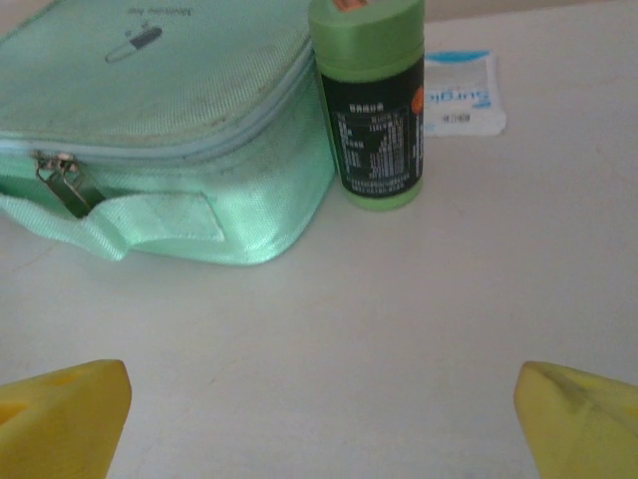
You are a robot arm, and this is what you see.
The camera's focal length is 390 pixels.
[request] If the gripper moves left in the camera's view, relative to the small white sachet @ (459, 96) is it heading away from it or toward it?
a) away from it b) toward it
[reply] a
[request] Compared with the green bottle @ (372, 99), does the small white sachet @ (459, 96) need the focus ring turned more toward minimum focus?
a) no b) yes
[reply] a
